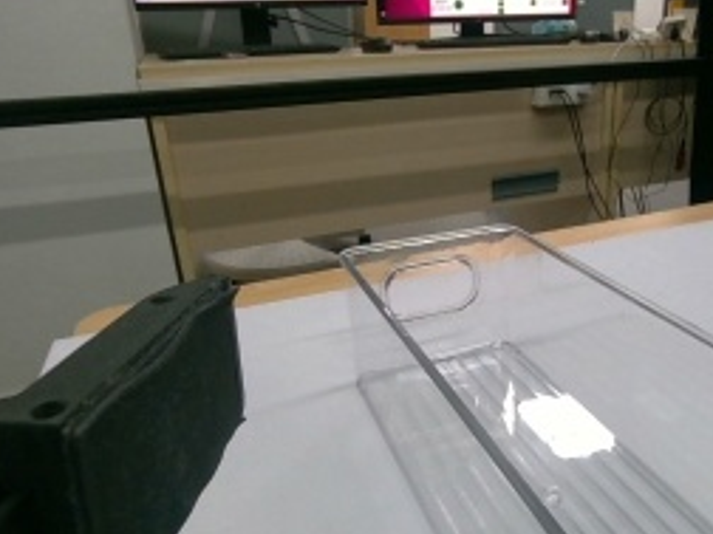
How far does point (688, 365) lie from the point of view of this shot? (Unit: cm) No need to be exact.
About 21 centimetres
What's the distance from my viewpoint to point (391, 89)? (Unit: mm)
About 1154 millimetres
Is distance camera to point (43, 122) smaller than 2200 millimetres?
Yes
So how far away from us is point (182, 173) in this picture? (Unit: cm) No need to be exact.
About 146 centimetres
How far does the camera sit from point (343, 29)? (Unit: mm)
About 2062 millimetres
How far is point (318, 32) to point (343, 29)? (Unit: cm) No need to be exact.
About 9 centimetres
